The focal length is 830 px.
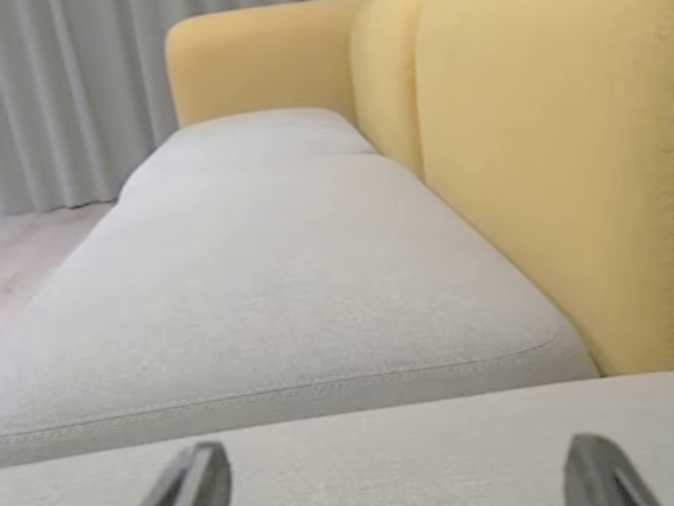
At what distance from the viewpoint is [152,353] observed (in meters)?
0.695

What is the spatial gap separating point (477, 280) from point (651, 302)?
17.5 centimetres

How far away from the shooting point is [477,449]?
41.0 centimetres

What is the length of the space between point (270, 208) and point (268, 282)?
38.6 cm

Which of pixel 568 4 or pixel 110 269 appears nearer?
pixel 568 4

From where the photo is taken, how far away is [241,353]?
2.214 feet

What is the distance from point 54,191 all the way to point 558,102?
3.340 metres

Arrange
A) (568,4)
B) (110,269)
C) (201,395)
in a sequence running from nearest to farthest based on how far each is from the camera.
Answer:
(201,395), (568,4), (110,269)

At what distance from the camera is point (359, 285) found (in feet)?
2.556

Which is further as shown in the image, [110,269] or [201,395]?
[110,269]

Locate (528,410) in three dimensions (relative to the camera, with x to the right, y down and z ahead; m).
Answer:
(0.107, 0.088, 0.454)

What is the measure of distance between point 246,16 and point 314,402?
2.522 meters

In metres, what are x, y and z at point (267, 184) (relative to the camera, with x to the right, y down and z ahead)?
(-0.109, -0.103, 1.364)

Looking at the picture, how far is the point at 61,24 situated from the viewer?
369.2cm

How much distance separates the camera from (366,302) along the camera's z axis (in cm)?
73.5

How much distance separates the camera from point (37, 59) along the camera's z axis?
3.708 meters

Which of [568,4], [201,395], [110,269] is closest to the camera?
[201,395]

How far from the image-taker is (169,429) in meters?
0.625

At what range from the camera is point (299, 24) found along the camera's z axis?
9.557ft

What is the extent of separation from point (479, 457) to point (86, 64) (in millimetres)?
3636

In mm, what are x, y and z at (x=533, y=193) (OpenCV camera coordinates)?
(214, -63, 917)

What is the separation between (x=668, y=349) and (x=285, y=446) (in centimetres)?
36.0
